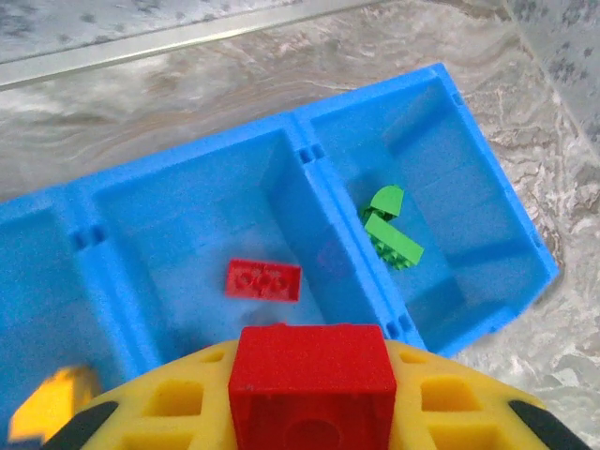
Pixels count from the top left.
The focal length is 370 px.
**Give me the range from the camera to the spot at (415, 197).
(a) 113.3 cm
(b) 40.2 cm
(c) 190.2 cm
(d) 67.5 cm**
(b)

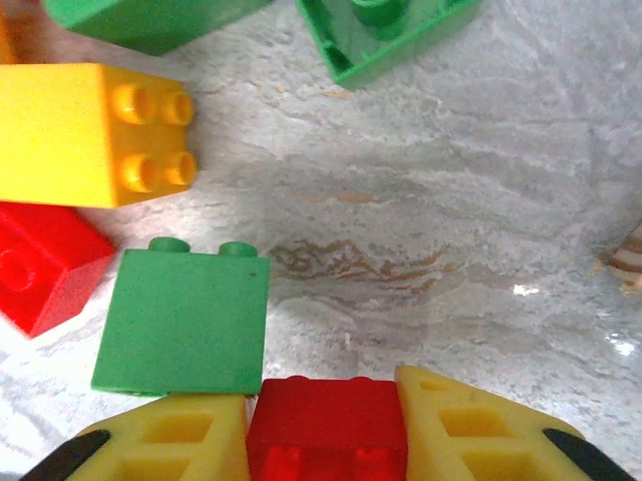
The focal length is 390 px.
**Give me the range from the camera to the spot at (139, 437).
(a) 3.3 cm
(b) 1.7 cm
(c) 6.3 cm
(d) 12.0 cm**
(c)

